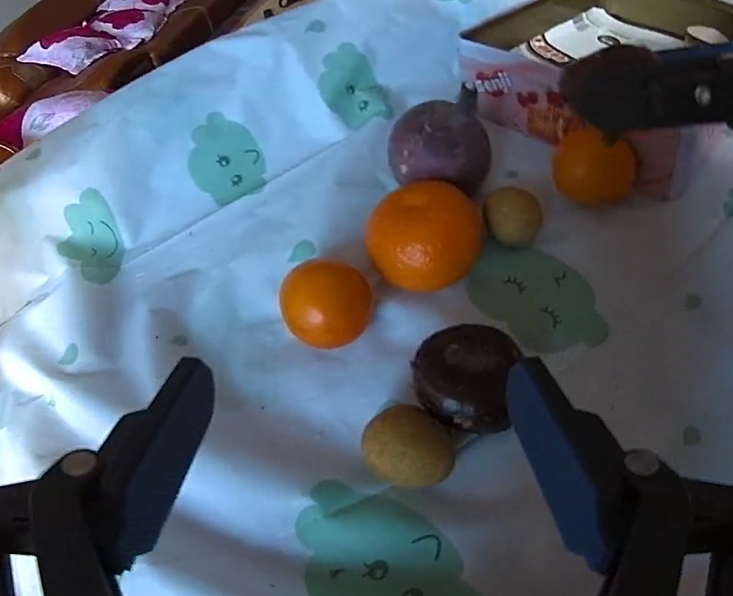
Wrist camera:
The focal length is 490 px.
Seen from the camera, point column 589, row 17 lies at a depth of 319 mm.
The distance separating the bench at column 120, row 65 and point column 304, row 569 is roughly 2173 mm.
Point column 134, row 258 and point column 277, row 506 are 172 mm apart.
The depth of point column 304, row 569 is 134 mm.
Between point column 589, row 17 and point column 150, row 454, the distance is 415 mm.
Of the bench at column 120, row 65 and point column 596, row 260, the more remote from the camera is the bench at column 120, row 65.
